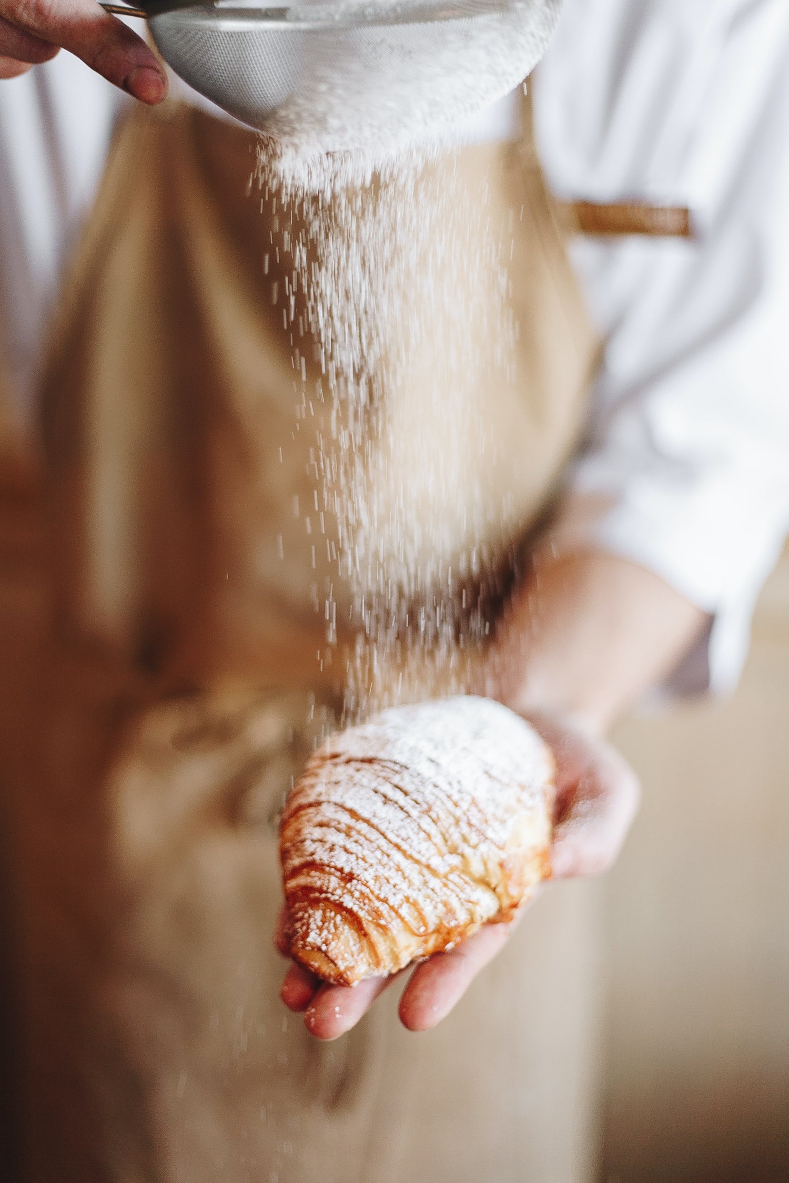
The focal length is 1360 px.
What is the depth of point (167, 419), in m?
0.61
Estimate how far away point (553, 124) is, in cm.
60.7
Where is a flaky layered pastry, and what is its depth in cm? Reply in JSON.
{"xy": [414, 834], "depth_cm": 45.2}
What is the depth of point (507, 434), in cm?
60.8
